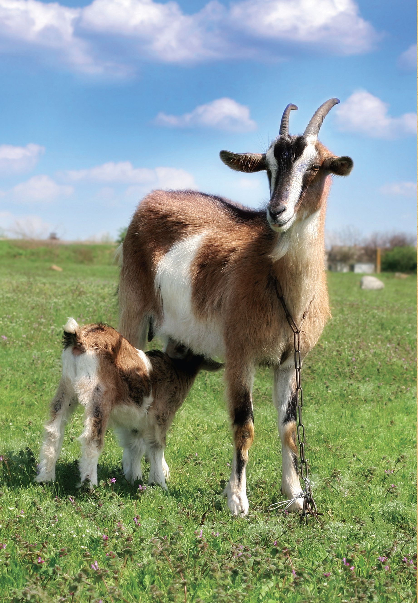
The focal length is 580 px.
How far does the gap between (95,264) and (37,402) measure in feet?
102

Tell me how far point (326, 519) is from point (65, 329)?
8.30 feet

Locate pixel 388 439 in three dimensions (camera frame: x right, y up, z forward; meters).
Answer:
(2.11, -1.63, 6.89)

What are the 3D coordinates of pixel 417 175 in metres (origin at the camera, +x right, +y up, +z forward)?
(0.87, 0.52, 2.44)

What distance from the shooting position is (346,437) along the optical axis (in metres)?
6.86

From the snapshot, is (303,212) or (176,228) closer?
(303,212)

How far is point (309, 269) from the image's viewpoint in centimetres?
473

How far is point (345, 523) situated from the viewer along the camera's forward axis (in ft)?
14.7

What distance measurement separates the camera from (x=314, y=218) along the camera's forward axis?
4496 mm

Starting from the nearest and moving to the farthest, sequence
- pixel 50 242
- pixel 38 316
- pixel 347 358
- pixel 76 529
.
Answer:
pixel 76 529 < pixel 347 358 < pixel 38 316 < pixel 50 242

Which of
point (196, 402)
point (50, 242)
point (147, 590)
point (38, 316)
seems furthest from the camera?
point (50, 242)

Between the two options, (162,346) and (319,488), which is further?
(162,346)

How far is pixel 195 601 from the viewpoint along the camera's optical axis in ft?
9.75

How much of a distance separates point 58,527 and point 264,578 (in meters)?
1.49

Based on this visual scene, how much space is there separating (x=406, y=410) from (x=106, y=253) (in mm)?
34141

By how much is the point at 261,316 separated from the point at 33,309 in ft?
29.2

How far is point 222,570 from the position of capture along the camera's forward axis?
10.8ft

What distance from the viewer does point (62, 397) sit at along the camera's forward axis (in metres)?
4.78

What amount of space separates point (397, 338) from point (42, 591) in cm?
1041

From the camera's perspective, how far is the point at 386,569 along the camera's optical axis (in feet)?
11.3

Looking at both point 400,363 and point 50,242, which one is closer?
point 400,363

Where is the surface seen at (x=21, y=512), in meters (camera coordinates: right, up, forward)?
(-1.31, -1.47, 4.07)

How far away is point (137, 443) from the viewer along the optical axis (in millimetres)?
5160
